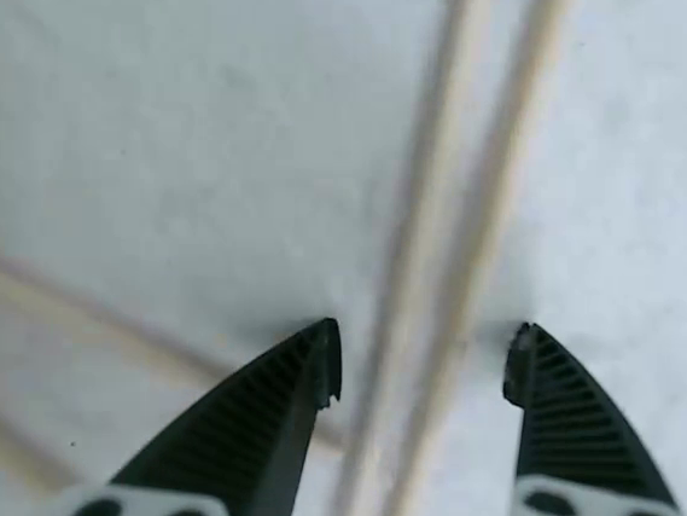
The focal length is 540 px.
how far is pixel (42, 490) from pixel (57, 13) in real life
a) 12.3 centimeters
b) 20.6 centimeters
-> a) 12.3 centimeters
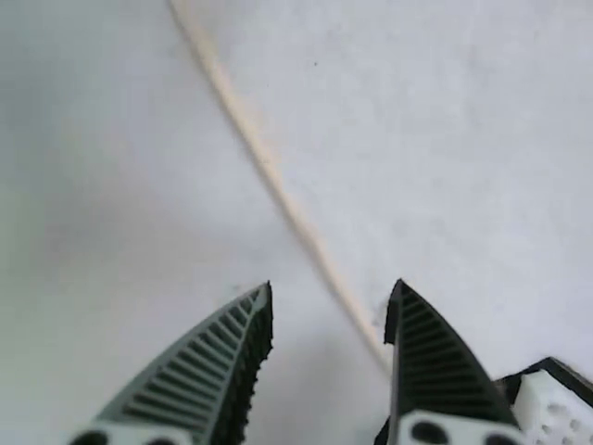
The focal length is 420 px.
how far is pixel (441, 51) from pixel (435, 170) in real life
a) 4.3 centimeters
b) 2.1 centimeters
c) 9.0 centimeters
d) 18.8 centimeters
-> a) 4.3 centimeters
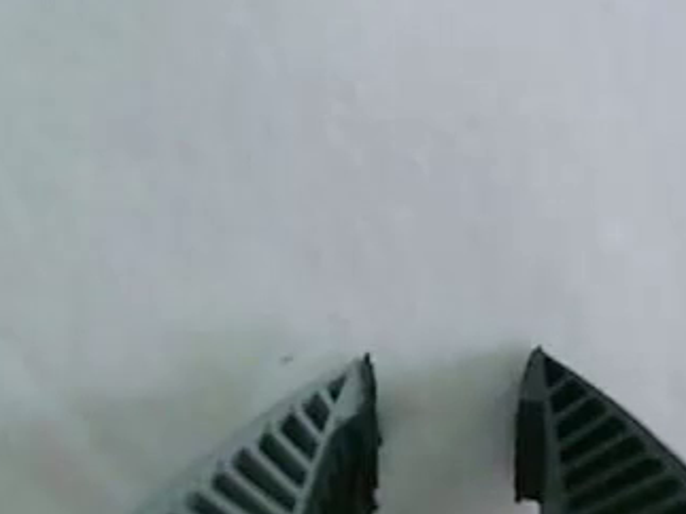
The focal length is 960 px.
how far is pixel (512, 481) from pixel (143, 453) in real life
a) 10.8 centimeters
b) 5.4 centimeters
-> b) 5.4 centimeters
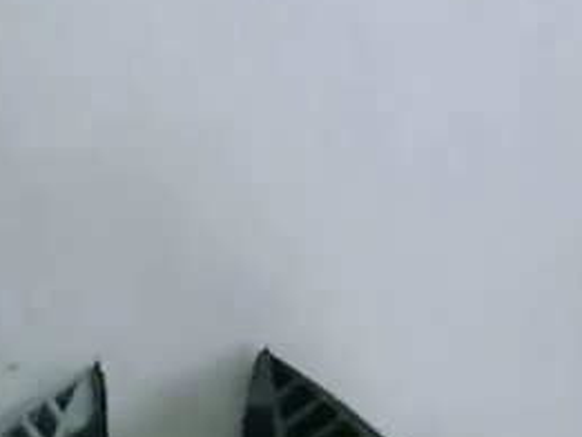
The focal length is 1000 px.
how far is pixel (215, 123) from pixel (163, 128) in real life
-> 0.7 centimeters
